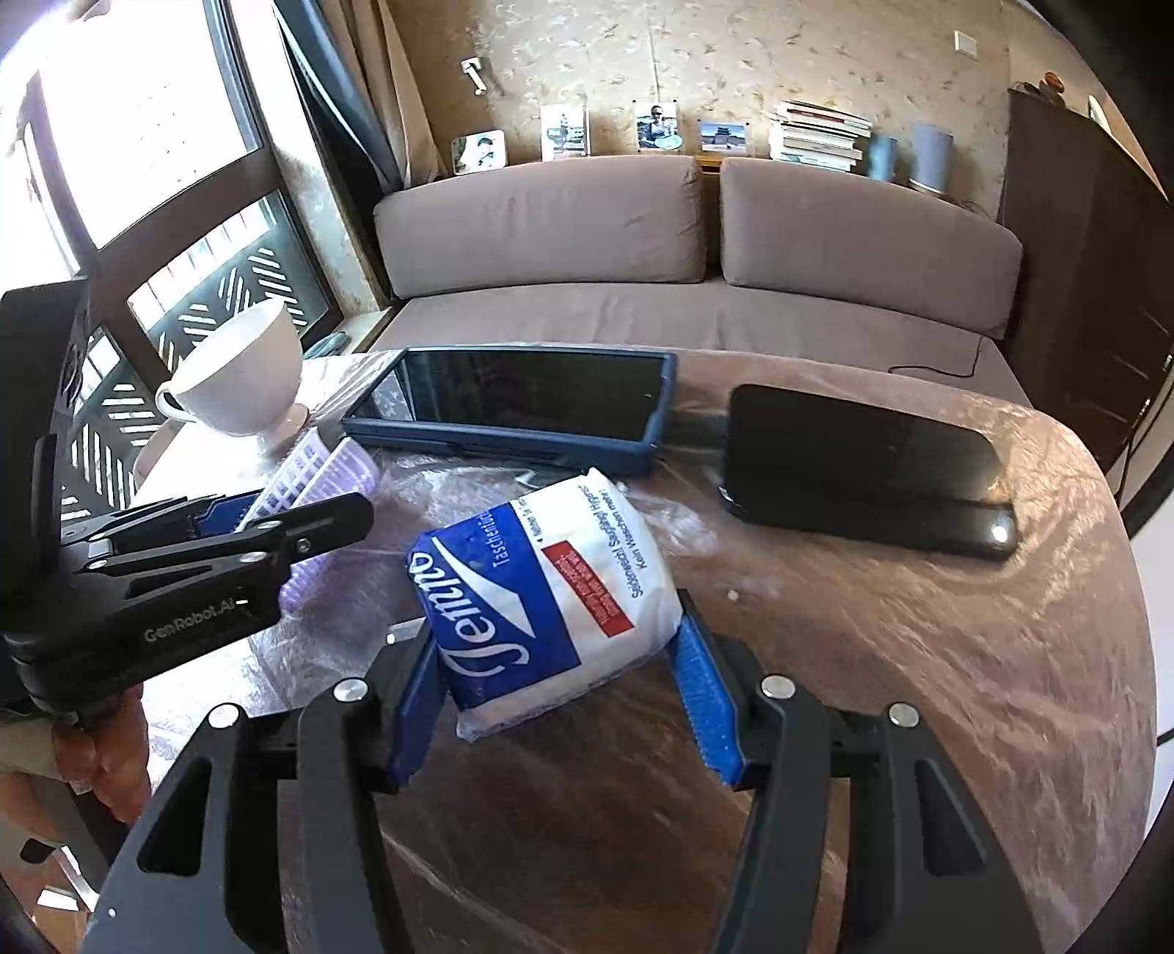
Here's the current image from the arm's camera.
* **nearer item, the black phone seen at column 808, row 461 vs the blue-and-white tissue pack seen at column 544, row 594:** The blue-and-white tissue pack
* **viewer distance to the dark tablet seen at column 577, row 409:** 179 millimetres
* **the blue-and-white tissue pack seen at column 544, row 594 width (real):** 56 millimetres
